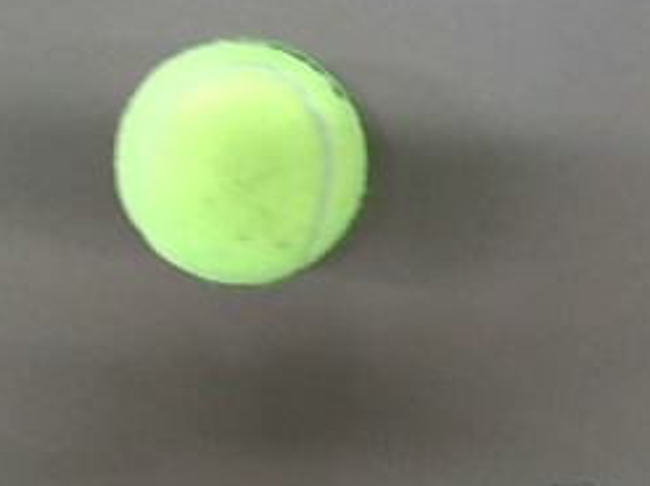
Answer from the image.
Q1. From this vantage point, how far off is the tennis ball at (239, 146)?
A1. 26.1 centimeters

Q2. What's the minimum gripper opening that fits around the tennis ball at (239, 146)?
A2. 6.8 centimeters

